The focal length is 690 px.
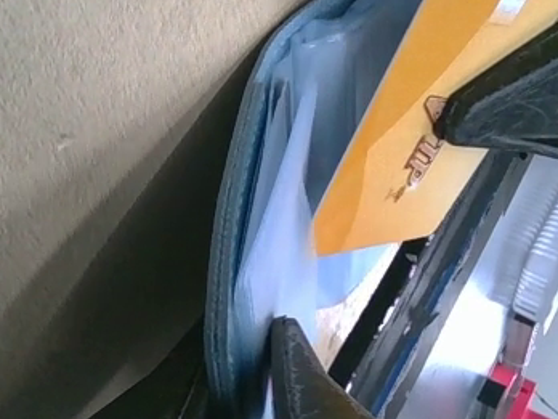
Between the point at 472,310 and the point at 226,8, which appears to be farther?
the point at 472,310

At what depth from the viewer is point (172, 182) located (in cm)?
13.2

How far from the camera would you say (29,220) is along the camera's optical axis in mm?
104

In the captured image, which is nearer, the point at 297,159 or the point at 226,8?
the point at 226,8

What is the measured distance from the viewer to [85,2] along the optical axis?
9.8 centimetres

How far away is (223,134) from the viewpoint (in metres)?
0.142

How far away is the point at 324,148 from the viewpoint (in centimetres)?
17.1

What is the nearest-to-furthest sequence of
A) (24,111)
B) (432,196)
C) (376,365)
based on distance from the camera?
(24,111), (432,196), (376,365)

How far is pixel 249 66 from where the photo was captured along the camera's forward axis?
14.1 cm

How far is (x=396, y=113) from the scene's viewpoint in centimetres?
15.3

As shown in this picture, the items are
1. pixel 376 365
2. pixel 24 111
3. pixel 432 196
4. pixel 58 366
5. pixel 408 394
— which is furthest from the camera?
pixel 408 394

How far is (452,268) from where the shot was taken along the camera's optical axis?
0.380 meters

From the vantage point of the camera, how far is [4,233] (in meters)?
0.100

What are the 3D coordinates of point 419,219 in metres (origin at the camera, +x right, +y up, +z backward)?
(0.038, -0.003, -0.187)

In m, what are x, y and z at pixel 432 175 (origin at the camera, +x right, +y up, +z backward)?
(0.039, 0.009, -0.177)

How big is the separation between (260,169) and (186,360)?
0.132ft

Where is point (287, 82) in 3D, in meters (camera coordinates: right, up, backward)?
(0.002, 0.027, -0.147)

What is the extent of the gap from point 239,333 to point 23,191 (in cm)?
4.6

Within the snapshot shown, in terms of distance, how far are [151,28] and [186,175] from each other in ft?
0.109

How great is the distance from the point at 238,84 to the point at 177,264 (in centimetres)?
3.9

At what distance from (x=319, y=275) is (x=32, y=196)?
9.7cm

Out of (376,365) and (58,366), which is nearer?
(58,366)
